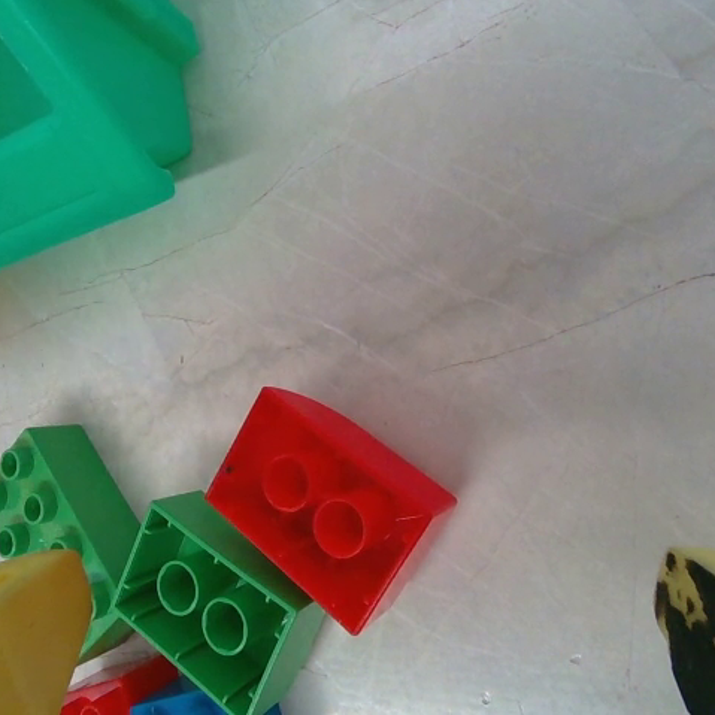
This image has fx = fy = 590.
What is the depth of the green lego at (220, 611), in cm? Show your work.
True size ≈ 5.3 cm
Opposite edges: (139, 532), (292, 681)
Apparent size = √((292 - 139)² + (681 - 532)²) = 214 px
Distance from the camera = focal length × true size / apparent size = 590 × 5.3 / 214 = 14.6 cm
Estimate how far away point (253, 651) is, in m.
0.140
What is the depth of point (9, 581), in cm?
7.8
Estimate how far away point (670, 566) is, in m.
0.089
